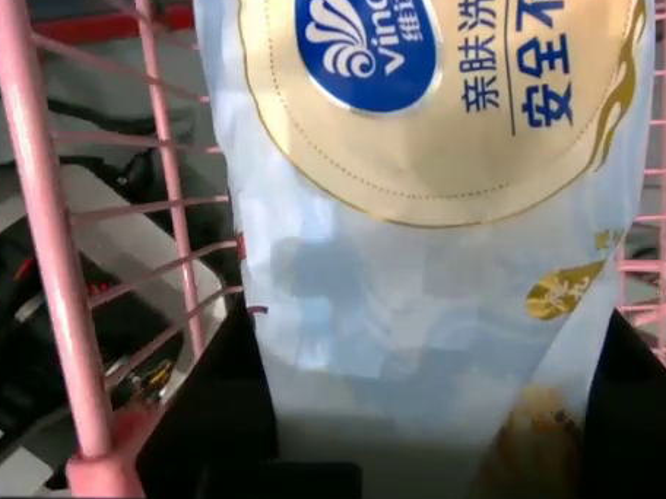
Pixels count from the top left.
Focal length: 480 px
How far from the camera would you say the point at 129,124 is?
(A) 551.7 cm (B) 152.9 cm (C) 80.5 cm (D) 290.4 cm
C

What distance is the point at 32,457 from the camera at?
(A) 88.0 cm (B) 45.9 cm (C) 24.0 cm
A

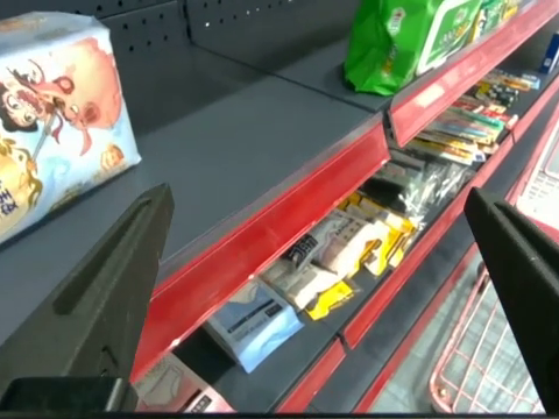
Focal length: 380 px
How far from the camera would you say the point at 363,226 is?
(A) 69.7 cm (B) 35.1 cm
A

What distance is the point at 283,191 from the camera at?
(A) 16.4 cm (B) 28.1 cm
B

